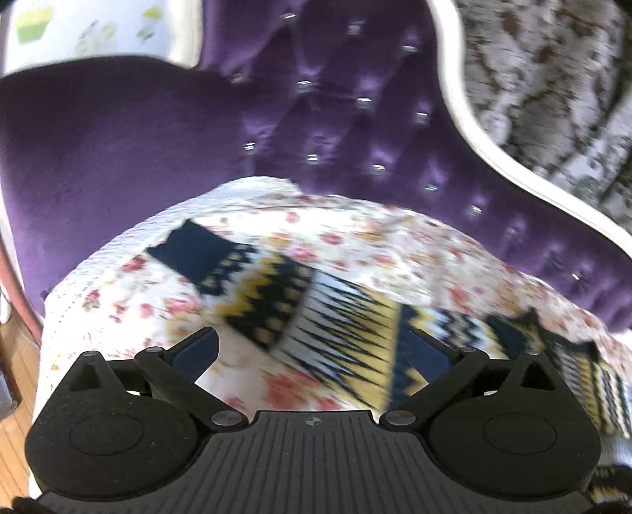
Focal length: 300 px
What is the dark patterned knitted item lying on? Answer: It is lying on the flowered cover.
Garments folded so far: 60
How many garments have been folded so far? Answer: 60 garments
How far do you reckon the spot at column 92, row 329 is from the quilt seen at column 130, row 316? Answer: About 3.5 centimetres.
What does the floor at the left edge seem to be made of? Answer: Wood
Is the sweater seen at column 300, row 307 nearer the camera than the quilt seen at column 130, row 316 is? Answer: Nope.
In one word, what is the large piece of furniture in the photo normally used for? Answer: Sleeping
